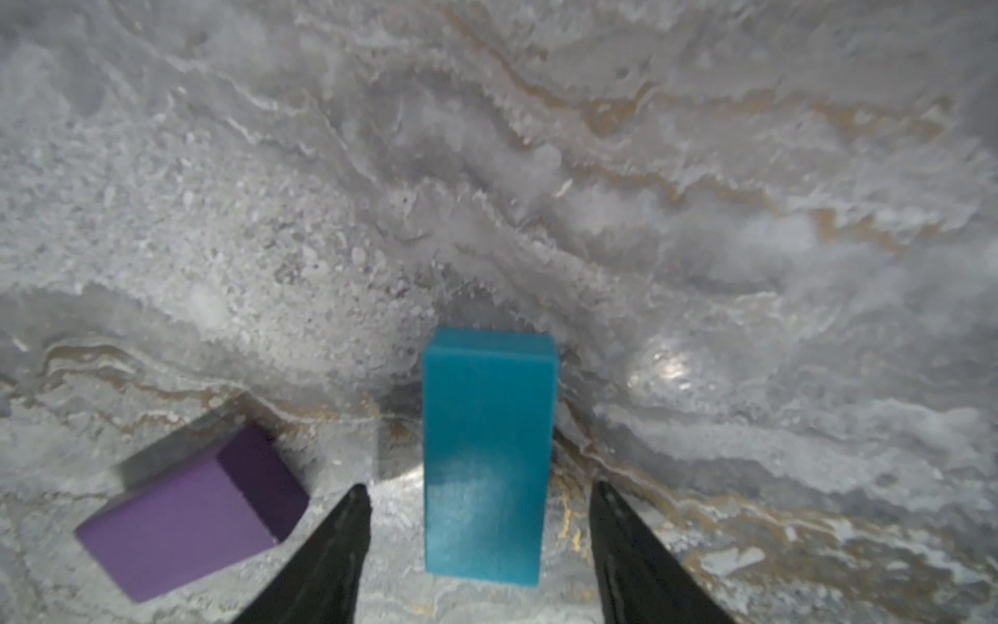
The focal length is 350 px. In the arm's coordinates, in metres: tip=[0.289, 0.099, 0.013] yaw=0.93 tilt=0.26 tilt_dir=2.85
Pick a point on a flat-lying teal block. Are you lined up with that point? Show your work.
Flat-lying teal block: pixel (486, 460)
Where the gripper would land: (487, 505)
Offset right in the image ≈ 0.001 m
Offset up in the image ≈ 0.019 m
Image right, in the arm's axes = (cos(yaw), sin(yaw)) = (cos(0.93), sin(0.93)) = (0.598, 0.802)
Image up, in the arm's axes = (-sin(yaw), cos(yaw)) = (-0.802, 0.598)
Move = offset right * image right + offset up * image up = 0.001 * (0.598, 0.802) + 0.019 * (-0.802, 0.598) = (-0.015, 0.012) m
New position = tip + move = (0.289, 0.099) + (-0.015, 0.012) = (0.274, 0.111) m
Length of the move = sqrt((-0.015)^2 + 0.012^2) = 0.019 m
Lined up (within 0.02 m)? 0.019 < 0.02, so yes
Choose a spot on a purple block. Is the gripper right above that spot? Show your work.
Purple block: pixel (188, 514)
Where the gripper would land: (487, 505)
Offset right in the image ≈ -0.081 m
Offset up in the image ≈ -0.005 m
Image right, in the arm's axes = (cos(yaw), sin(yaw)) = (cos(0.93), sin(0.93)) = (0.598, 0.802)
Image up, in the arm's axes = (-sin(yaw), cos(yaw)) = (-0.802, 0.598)
Move = offset right * image right + offset up * image up = -0.081 * (0.598, 0.802) + (-0.005) * (-0.802, 0.598) = (-0.044, -0.068) m
New position = tip + move = (0.289, 0.099) + (-0.044, -0.068) = (0.245, 0.031) m
Length of the move = sqrt((-0.044)^2 + (-0.068)^2) = 0.081 m
Lined up (within 0.02 m)? 0.081 >= 0.02, so no
